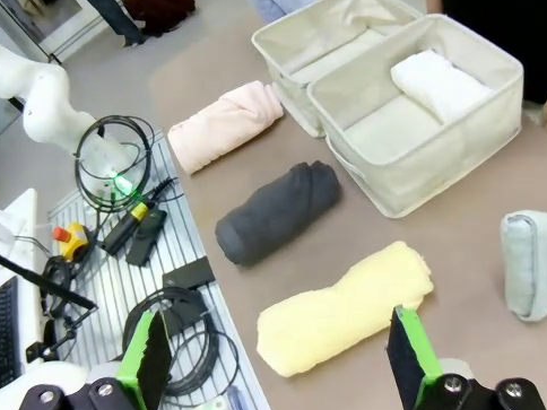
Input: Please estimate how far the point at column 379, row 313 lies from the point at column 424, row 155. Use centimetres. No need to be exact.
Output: 21 centimetres
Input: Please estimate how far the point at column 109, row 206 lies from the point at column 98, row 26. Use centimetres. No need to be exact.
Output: 379 centimetres
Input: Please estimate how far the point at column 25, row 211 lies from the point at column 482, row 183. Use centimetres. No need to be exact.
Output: 133 centimetres
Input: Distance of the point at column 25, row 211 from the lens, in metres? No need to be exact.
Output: 1.22 metres
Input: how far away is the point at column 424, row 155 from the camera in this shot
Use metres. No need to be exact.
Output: 0.51 metres
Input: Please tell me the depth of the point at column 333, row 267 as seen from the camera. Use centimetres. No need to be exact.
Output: 60 centimetres
